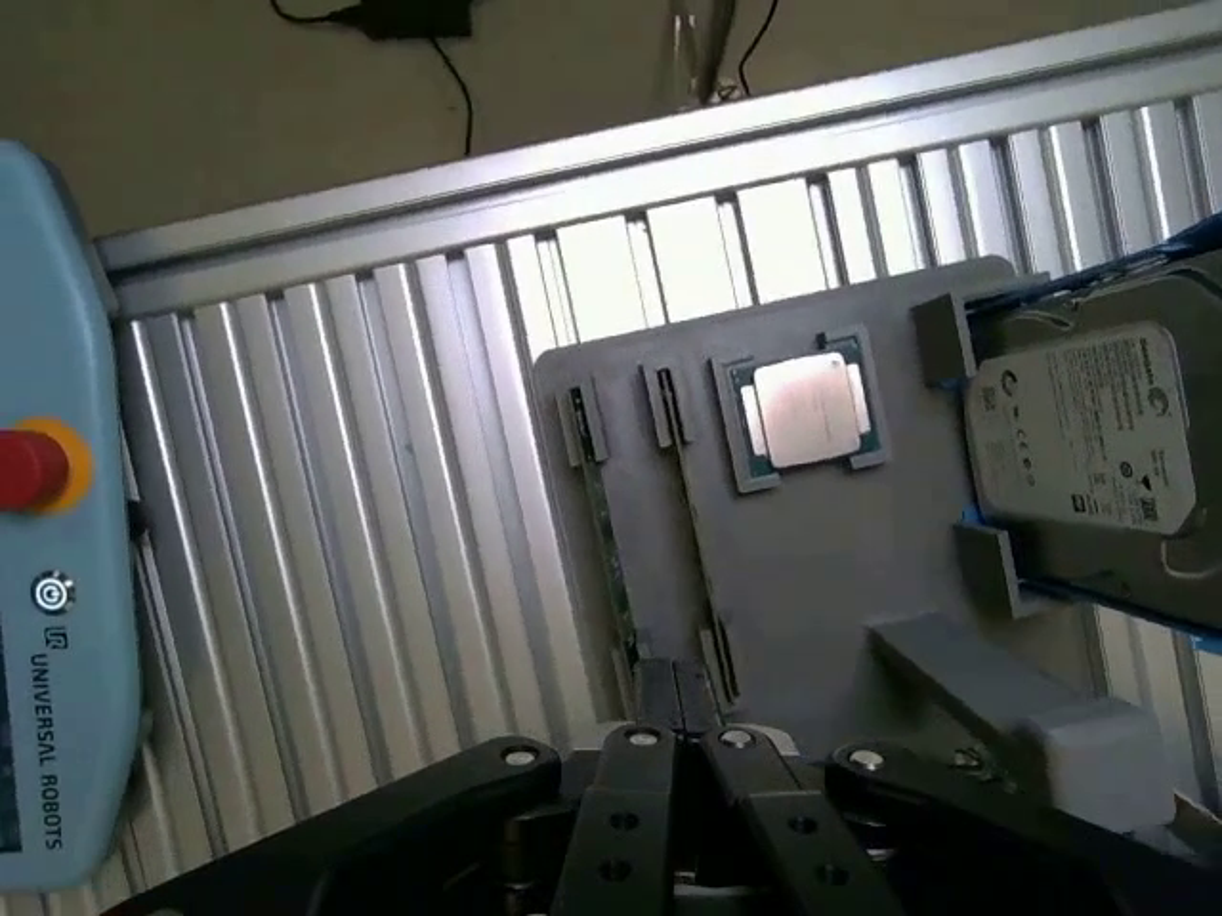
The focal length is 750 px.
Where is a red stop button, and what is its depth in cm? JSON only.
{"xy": [31, 457], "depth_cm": 26.6}
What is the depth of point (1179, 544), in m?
0.208
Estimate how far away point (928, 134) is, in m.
0.322
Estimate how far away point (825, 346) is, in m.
0.309
